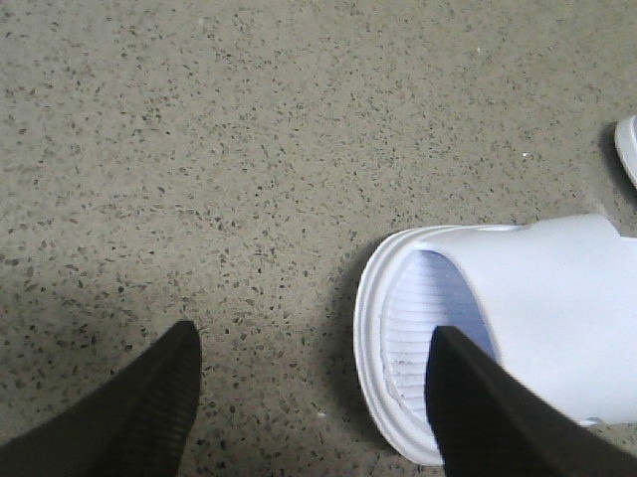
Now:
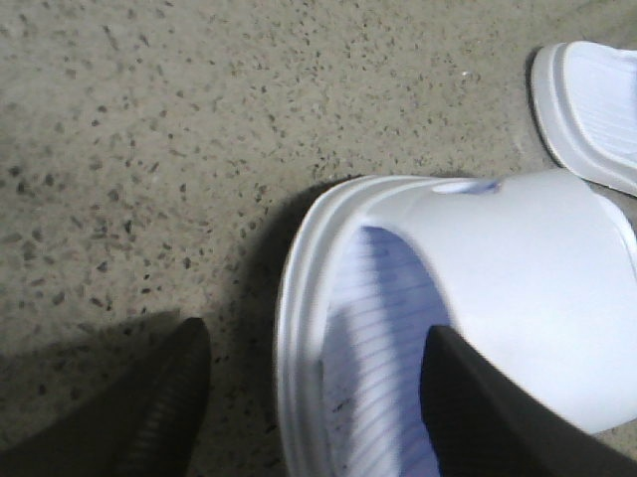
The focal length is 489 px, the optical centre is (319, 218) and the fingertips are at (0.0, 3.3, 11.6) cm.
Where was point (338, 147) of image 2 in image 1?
[411, 208]
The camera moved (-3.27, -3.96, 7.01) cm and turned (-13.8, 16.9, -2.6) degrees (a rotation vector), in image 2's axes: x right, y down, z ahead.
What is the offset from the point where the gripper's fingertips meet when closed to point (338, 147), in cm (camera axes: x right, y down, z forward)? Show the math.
Match in image 1: (411, 208)
Lens distortion: small
Corrected for the turn = (411, 208) rotated by (13.8, -16.9, 2.6) degrees = (269, 88)
Shift in x = 269 - 338 = -69 px
Pixels from centre = 269 - 319 = -50 px
Depth = (focal length · move right - pixels from centre · move ahead) / shift = (489 · (-3.27) - (-50) · 7.01) / (-69) = (-1599.03 - (-350.5)) / (-69) = -1248.53 / (-69) = 18.1 cm
Right of the camera = (x - centre x) · depth / focal length = (338 - 319) · 18.1 / 489 = 0.7 cm
Down from the camera = (y - centre y) · depth / focal length = (147 - 218) · 18.1 / 489 = -2.6 cm
From the fingertips = (right, down, depth) - fingertips = (0.7, -2.6, 18.1) - (0.0, 3.3, 11.6) = (0.7, -5.9, 6.5) cm
Between the fingers? no
